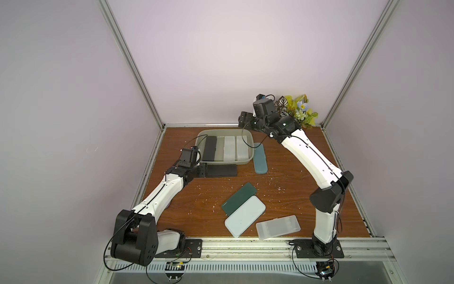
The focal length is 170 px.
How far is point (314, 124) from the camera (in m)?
0.973
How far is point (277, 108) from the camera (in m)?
0.972
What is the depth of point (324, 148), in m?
1.112
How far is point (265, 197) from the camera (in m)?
0.899
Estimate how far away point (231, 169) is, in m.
0.996
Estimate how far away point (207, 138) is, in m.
1.137
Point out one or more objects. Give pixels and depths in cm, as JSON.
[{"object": "dark grey flat pencil case", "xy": [229, 170], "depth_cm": 99.0}, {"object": "teal blue pencil case", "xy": [259, 158], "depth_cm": 104.4}, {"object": "dark green pencil case", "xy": [244, 194], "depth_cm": 89.8}]
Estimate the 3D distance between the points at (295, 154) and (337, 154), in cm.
78.3
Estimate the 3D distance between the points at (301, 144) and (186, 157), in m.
0.426
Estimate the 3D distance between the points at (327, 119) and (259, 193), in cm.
72.4
